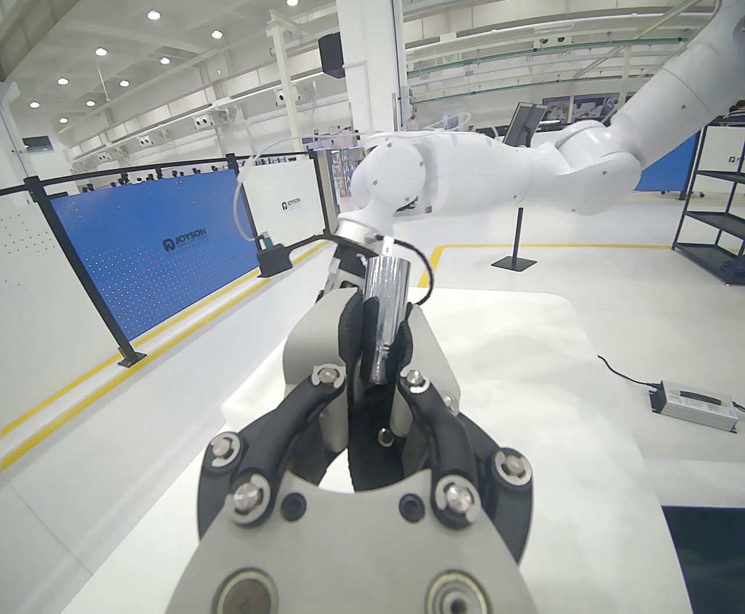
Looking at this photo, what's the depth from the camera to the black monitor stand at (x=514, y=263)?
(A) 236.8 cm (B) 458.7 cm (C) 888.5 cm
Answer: (A) 236.8 cm
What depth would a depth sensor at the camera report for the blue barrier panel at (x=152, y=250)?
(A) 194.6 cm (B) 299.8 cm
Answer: (A) 194.6 cm
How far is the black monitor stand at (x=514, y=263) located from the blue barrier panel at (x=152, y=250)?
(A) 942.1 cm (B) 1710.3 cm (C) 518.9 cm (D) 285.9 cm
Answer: (D) 285.9 cm
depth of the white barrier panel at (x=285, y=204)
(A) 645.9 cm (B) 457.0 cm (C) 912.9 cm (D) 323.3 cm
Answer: (D) 323.3 cm
